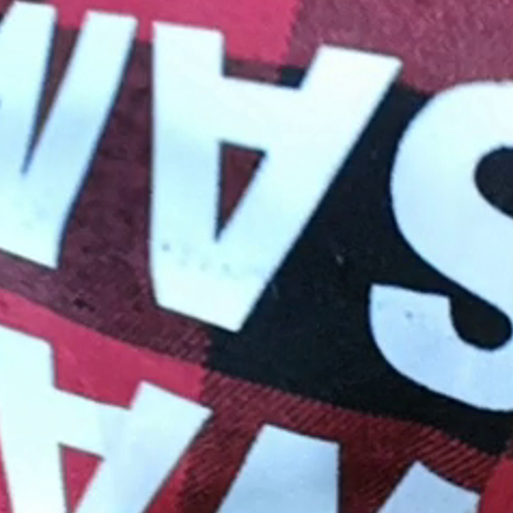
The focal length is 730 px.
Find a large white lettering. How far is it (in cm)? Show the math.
Position in the image: (201, 238)
Opposite edges: (236, 331), (271, 86)
Span in pixels = sqrt((271 - 236)^2 + (331 - 86)^2) = 247 px
Actual span: about 3.0 cm
Depth = focal length * actual span / span in pixels = 730 * 3.0 / 247 = 8.9 cm
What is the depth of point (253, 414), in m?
0.09
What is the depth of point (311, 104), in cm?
8.6
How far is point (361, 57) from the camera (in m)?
0.09
